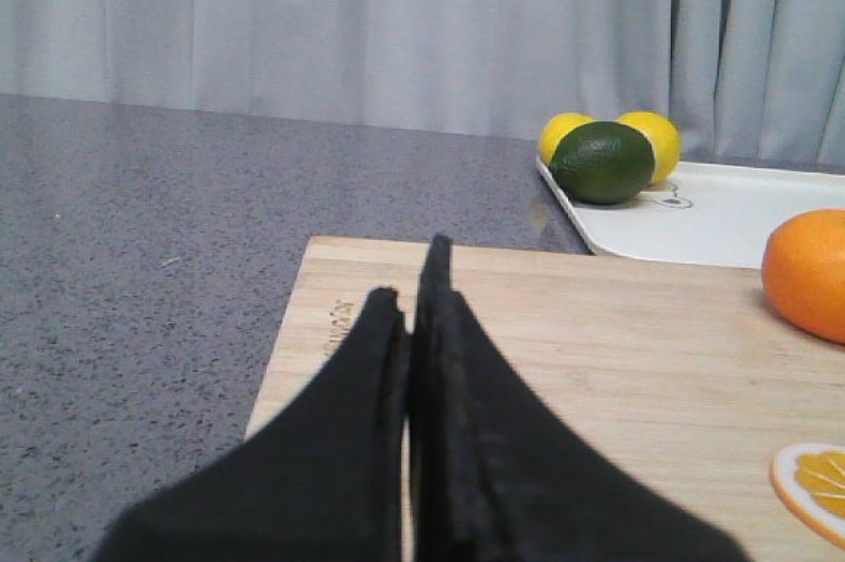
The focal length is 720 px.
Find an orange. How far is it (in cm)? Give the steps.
Position in the image: (826, 258)
Opposite edges: (825, 210), (825, 337)
Apparent size = 337 - 210 = 127 px
Physical size ≈ 6.6 cm
Depth = focal length * physical size / apparent size = 720 * 6.6 / 127 = 37.4 cm
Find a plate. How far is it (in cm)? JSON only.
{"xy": [712, 214], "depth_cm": 58.7}
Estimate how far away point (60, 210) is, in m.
0.481
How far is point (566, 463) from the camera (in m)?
0.071
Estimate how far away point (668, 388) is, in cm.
30.8
